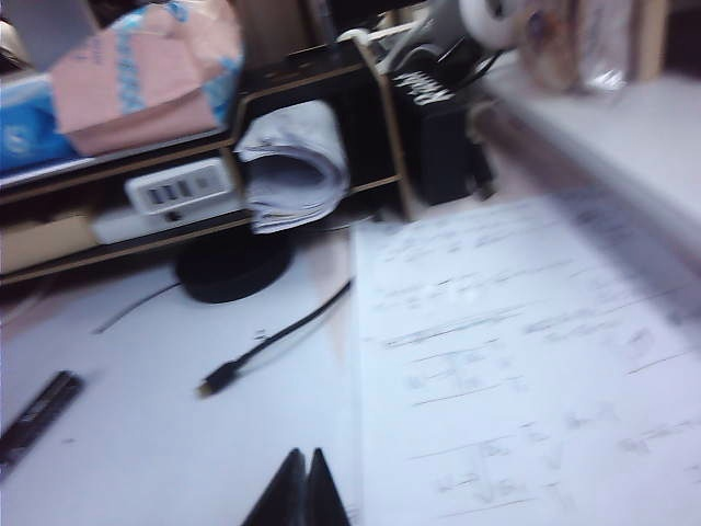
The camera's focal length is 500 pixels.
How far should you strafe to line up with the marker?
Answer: 194 mm to the left
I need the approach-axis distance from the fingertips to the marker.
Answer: 145 mm
